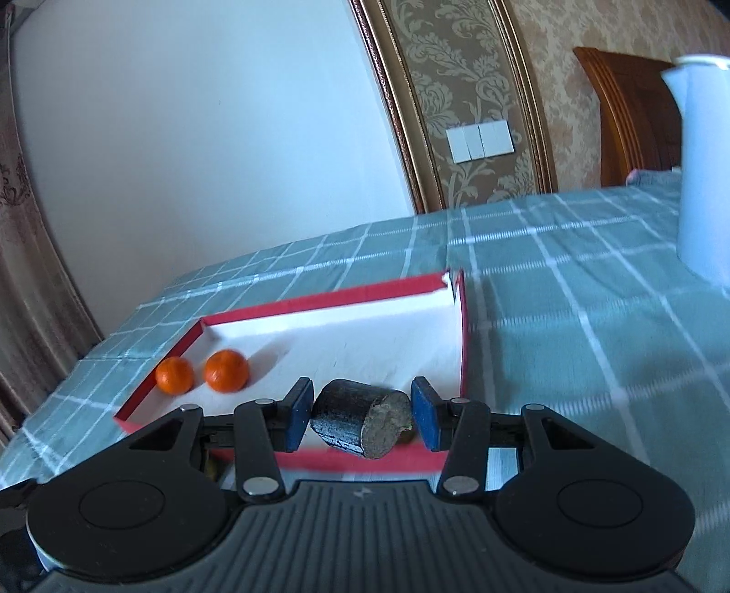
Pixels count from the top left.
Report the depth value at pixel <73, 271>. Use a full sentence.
The range from the camera to pixel <73, 271> is 0.932 m.
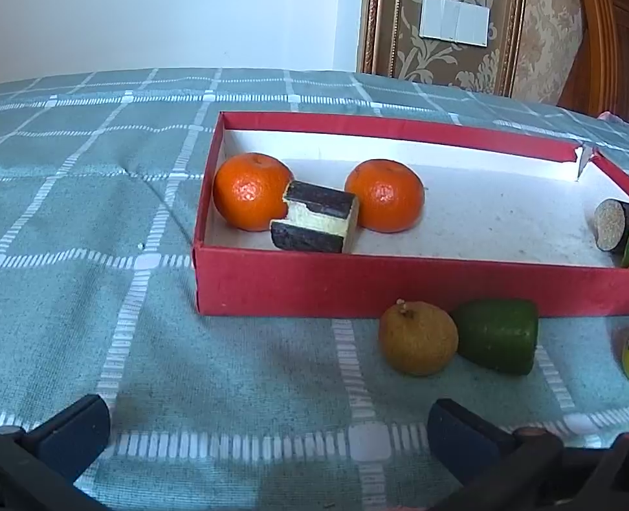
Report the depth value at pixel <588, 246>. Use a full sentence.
The range from the camera to pixel <588, 246> is 0.292 m.
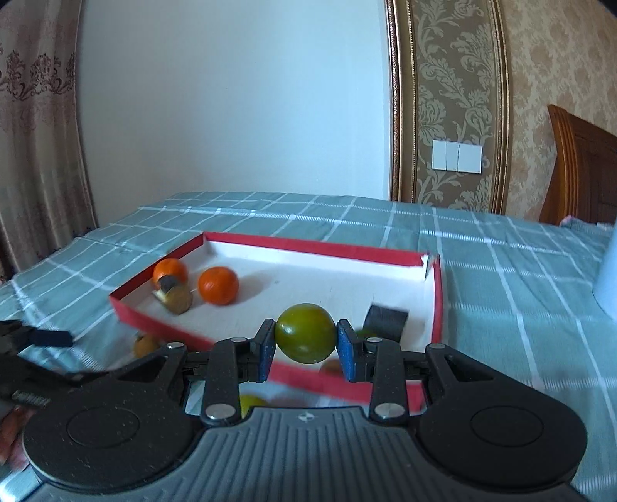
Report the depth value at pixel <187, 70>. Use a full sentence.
The range from the camera to pixel <187, 70> is 0.793 m.
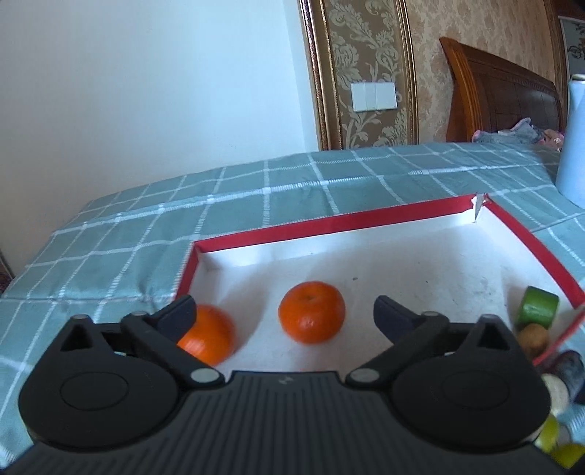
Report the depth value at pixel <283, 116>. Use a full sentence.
The range from the camera to pixel <283, 116> is 0.779 m.
